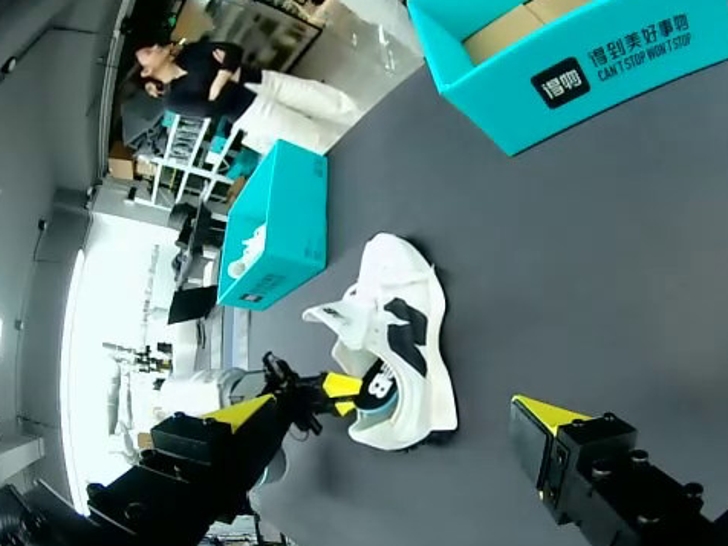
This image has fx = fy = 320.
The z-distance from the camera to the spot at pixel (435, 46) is 32.8 centimetres.
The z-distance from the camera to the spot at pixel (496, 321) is 33.6 centimetres.
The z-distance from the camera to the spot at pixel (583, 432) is 5.8 centimetres.
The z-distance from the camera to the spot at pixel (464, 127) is 42.9 centimetres.
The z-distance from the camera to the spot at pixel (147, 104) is 243.5 centimetres.
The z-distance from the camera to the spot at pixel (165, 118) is 273.6 centimetres.
